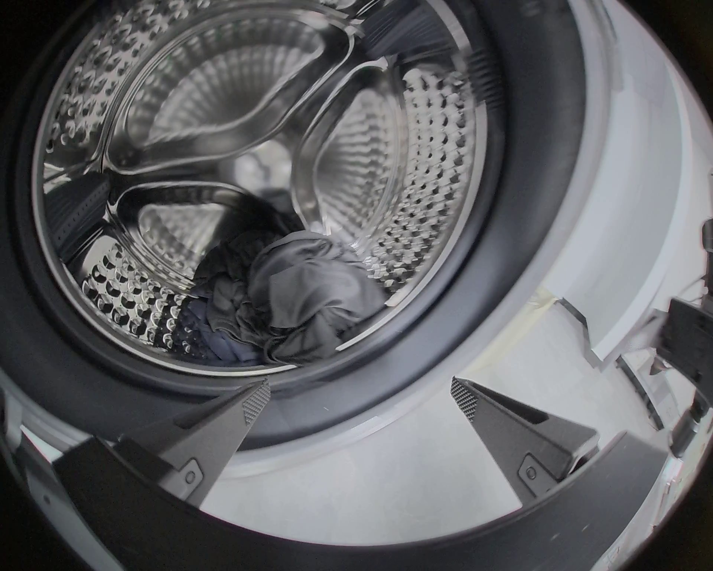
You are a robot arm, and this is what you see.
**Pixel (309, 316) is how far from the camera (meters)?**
0.184

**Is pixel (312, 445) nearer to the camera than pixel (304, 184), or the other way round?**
pixel (312, 445)

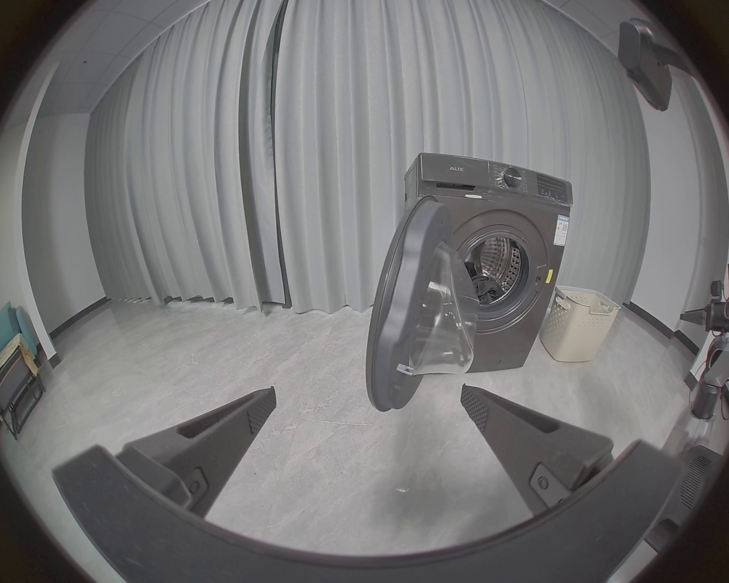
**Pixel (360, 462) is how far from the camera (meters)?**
0.486

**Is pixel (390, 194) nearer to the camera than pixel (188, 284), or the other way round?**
pixel (390, 194)

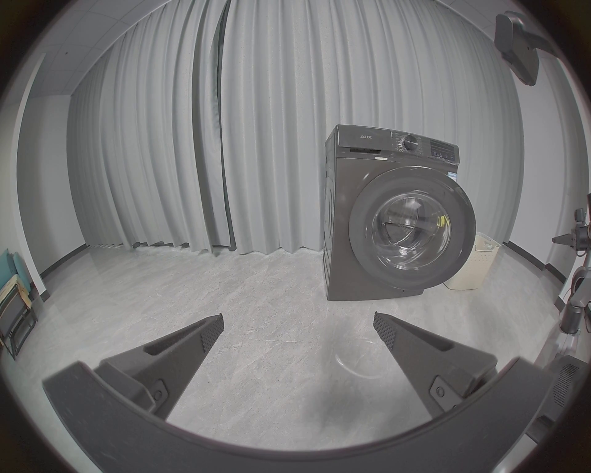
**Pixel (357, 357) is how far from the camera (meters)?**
0.535

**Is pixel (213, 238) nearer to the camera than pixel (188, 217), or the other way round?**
pixel (188, 217)

